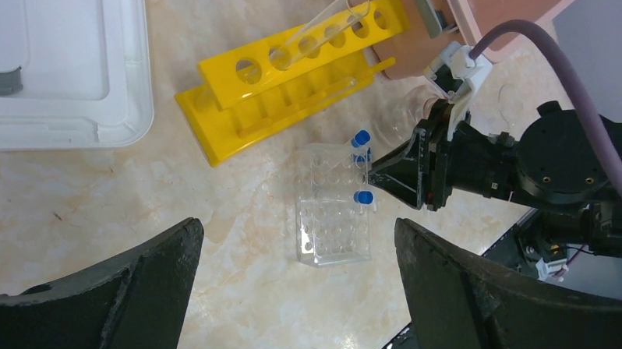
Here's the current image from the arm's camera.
Q1. Looking at this frame, how far are the fingertips from the white lid seen at column 72, row 39?
A1. 27.6 cm

Q2. How much does the wrist need to advance for the fingertips to be even with the blue cap seen at column 363, row 197?
A2. 11.3 cm

Q3. Sideways move to line up with the blue cap seen at column 363, row 197, please.
A3. Right 6.2 cm

